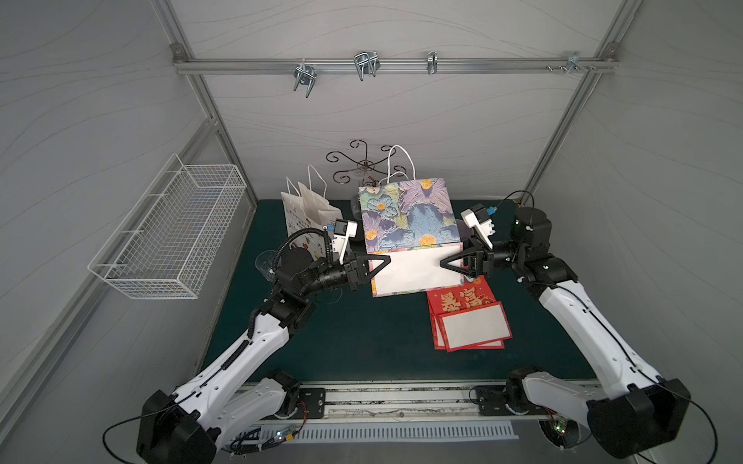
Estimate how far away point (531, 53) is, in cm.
81.9
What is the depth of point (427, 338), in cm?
86.4
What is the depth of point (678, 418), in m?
0.396
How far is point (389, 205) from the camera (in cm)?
65.2
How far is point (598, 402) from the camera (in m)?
0.479
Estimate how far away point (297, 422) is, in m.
0.720
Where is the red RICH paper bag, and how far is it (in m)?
(437, 325), 0.873 m
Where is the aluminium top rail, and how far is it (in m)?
(386, 65), 0.802 m
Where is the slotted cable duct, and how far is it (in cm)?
(270, 432), 71.2 cm
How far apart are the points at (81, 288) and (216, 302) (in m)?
0.472
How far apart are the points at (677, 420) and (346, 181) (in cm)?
78.6
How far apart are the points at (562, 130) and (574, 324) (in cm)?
77.9
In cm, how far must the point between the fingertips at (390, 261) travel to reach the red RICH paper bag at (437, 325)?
36.8
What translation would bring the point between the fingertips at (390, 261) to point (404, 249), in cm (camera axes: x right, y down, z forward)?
3.1, -2.8, -0.3
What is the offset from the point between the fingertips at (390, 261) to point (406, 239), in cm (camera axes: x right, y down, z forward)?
3.5, -5.0, -0.2
